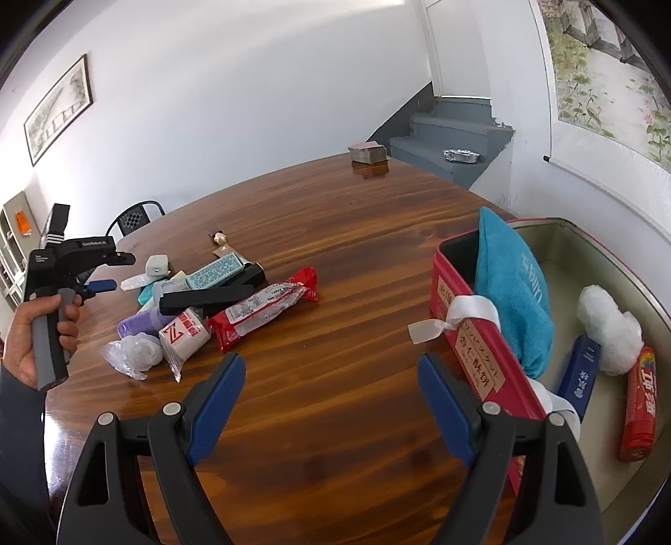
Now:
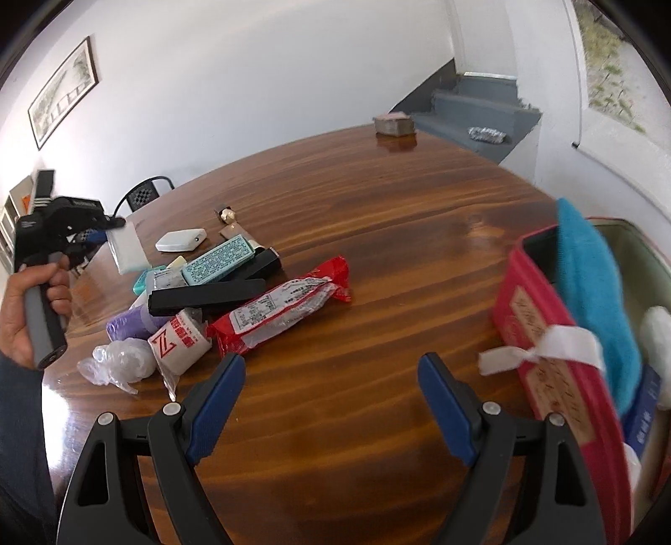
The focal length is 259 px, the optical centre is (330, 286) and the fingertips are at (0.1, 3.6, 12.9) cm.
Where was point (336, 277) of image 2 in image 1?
[307, 282]
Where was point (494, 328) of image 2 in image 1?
[431, 313]
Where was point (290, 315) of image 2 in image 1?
[271, 309]
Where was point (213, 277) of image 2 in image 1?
[212, 284]
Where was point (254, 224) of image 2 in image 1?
[243, 245]
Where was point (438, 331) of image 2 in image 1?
[386, 318]
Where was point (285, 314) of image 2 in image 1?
[268, 308]
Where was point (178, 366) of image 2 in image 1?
[184, 352]
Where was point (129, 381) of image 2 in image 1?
[140, 368]
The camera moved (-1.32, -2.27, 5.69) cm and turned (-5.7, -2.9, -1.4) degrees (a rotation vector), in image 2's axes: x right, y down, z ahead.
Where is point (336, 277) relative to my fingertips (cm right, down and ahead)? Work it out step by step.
Same point in image 1: (307, 282)
Lens distortion: small
Corrected for the turn = (307, 282) rotated by (5.7, 2.9, 1.4) degrees = (320, 256)
Disparity in y = 256 - 277 = -21 px
Pixels from centre = 256 - 286 = -30 px
Depth = (focal length × move down - pixels from centre × move ahead) / disparity = (259 × (-2.27) - (-30) × 5.69) / (-21) = (-587.93 - (-170.7)) / (-21) = -417.23 / (-21) = 19.9 cm
Right of the camera = (x - centre x) × depth / focal length = (336 - 330) × 19.9 / 259 = 0.5 cm
Down from the camera = (y - centre y) × depth / focal length = (277 - 286) × 19.9 / 259 = -0.7 cm
From the fingertips = (right, down, depth) - fingertips = (0.5, -0.7, 19.9) - (0.1, 3.6, 12.9) = (0.4, -4.3, 7.0) cm
Would the fingertips close on that exact spot? no
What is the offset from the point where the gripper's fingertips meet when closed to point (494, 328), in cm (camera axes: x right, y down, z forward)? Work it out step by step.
Same point in image 1: (431, 313)
Lens distortion: too large to triangulate
Depth ≈ 14.8 cm
Right of the camera ≈ 11.1 cm
Down from the camera ≈ 2.9 cm
From the fingertips = (right, down, depth) - fingertips = (11.1, 2.9, 14.8) - (0.1, 3.6, 12.9) = (11.0, -0.7, 1.9) cm
Would the fingertips close on that exact spot? no
